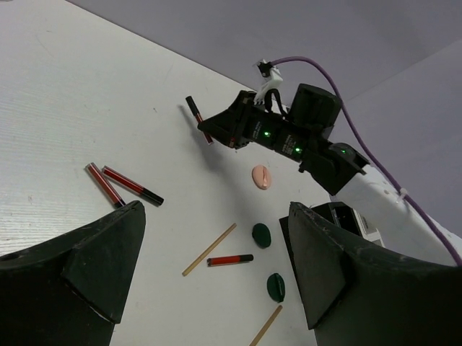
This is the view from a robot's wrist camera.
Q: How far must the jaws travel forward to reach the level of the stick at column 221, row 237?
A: 15.9 centimetres
